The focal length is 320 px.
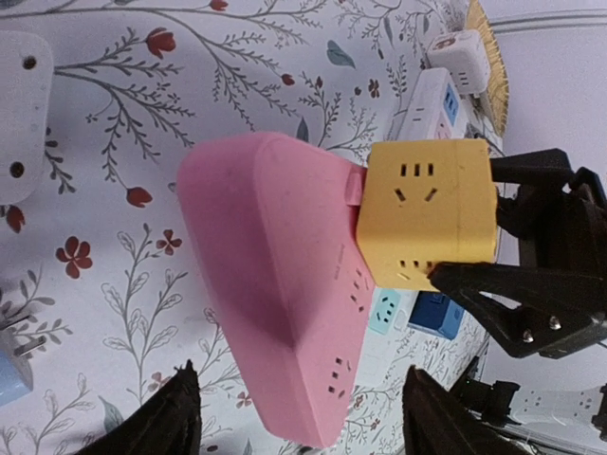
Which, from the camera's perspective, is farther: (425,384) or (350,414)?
(350,414)

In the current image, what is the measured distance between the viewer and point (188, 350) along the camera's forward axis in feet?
0.512

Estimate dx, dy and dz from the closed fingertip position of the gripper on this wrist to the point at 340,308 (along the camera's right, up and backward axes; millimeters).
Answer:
(14, 19, -26)

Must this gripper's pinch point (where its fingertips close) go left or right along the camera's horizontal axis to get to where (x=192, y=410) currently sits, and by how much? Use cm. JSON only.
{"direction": "left", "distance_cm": 3.3}

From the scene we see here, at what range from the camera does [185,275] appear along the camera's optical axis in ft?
0.500

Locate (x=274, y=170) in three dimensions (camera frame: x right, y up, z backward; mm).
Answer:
(-7, 14, -82)

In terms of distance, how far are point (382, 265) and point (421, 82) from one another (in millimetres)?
224

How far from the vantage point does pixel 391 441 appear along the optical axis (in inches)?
14.23

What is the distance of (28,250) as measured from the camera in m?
0.099

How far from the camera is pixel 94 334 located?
121mm

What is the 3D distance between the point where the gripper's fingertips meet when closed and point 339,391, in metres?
0.036

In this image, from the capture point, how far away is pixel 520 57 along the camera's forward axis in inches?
21.33

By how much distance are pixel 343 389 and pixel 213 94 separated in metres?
0.152

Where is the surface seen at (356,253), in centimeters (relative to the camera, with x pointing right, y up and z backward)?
(2.4, -1.3, -13.7)

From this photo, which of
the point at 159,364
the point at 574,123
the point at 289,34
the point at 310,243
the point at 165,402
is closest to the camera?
the point at 165,402

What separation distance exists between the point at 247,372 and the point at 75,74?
0.450ft

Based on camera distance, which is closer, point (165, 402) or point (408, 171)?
point (165, 402)

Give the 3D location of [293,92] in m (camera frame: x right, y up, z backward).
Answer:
(-0.005, 0.080, -0.187)

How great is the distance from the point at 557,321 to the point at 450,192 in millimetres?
79

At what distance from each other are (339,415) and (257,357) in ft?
0.184

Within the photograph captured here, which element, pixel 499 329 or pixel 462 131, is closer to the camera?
pixel 499 329

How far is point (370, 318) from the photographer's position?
0.705 feet

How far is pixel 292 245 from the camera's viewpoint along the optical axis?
8.9 cm

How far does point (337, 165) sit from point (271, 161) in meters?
0.046

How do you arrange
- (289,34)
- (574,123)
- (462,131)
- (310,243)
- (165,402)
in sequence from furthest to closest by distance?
(574,123), (462,131), (289,34), (310,243), (165,402)

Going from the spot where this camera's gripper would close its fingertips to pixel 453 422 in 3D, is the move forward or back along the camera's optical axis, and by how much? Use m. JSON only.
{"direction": "back", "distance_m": 0.031}

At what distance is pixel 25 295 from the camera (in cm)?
9.9
